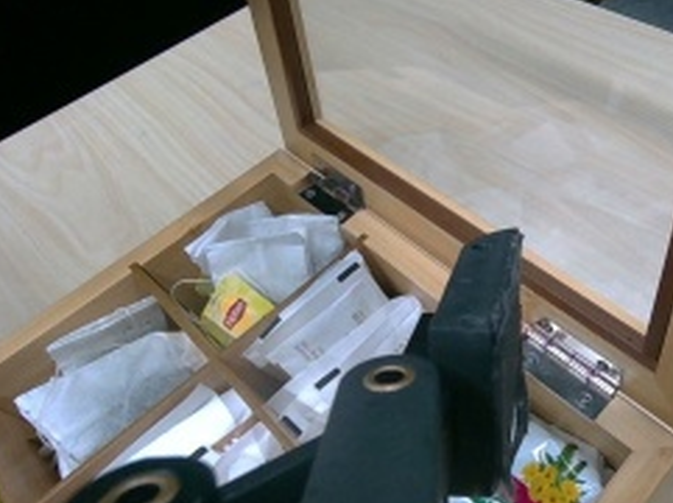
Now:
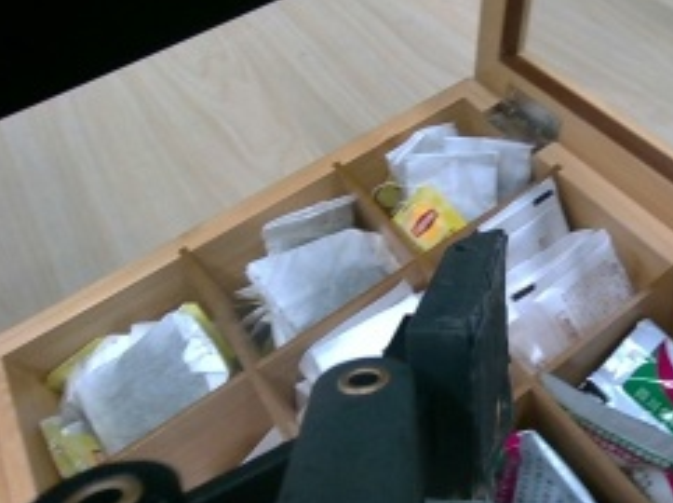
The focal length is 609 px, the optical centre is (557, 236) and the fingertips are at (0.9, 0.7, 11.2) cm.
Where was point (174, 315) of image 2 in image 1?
out of view
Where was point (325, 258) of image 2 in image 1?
[118, 372]
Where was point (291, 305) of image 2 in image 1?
[71, 435]
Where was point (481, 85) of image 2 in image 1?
[293, 155]
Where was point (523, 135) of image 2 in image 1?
[334, 205]
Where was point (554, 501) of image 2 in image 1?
out of view
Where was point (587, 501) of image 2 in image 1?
out of view
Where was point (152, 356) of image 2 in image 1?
out of view
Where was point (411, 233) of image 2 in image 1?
[224, 325]
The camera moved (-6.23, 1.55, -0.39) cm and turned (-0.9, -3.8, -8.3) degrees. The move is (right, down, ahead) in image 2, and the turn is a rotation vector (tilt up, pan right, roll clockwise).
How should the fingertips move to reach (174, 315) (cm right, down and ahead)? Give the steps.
Match in image 1: out of view, so can't triangulate
Estimated depth ≈ 21.8 cm
Right of the camera = (x − centre x) × depth / focal length = (174 − 557) × 21.8 / 609 = -13.7 cm
Down from the camera = (y − centre y) × depth / focal length = (315 − 236) × 21.8 / 609 = 2.8 cm
Offset = (right, down, depth) − fingertips = (-13.7, 2.8, 21.8) − (0.9, 0.7, 11.2) = (-14.6, 2.1, 10.6) cm
Between the fingers? no
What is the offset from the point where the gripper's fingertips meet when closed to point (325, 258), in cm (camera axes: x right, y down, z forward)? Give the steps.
Match in image 1: (118, 372)
Lens distortion: small
Corrected for the turn = (118, 372) rotated by (0.9, 3.8, 8.3) degrees = (164, 297)
Shift in x = 164 − 325 = -161 px
Pixels from centre = 164 − 557 = -393 px
Depth = (focal length × move right − pixels from centre × move ahead) / shift = (609 × (-6.23) − (-393) × (-0.39)) / (-161) = (-3794.07 − 153.27) / (-161) = -3947.34 / (-161) = 24.5 cm
Right of the camera = (x − centre x) × depth / focal length = (325 − 557) × 24.5 / 609 = -9.3 cm
Down from the camera = (y − centre y) × depth / focal length = (258 − 236) × 24.5 / 609 = 0.9 cm
Offset = (right, down, depth) − fingertips = (-9.3, 0.9, 24.5) − (0.9, 0.7, 11.2) = (-10.2, 0.2, 13.3) cm
Between the fingers? no
